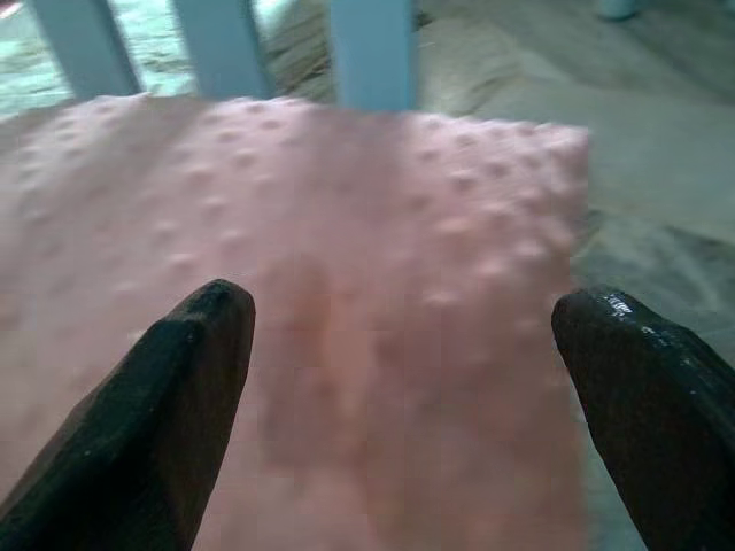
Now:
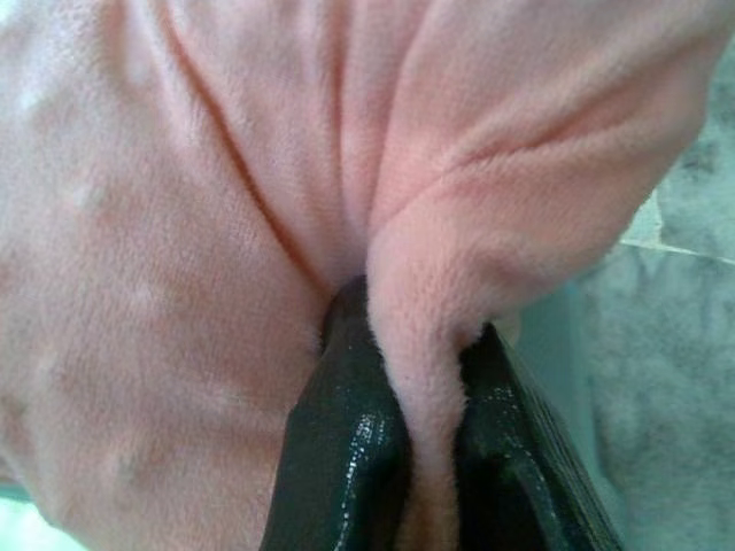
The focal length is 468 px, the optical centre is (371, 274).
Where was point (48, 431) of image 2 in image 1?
out of view
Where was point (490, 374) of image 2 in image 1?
on the gripper
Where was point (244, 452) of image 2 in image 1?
out of view
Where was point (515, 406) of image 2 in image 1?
on the gripper
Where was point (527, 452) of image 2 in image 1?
on the gripper
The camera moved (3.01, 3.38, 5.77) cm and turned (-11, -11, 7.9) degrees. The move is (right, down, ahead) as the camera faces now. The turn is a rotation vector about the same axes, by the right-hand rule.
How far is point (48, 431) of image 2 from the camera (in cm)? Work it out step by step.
Match in image 1: out of view, so can't triangulate
Depth ≈ 8.6 cm
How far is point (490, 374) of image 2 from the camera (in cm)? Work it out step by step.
Match in image 1: it moves with the camera, so can't triangulate
Depth ≈ 6.1 cm
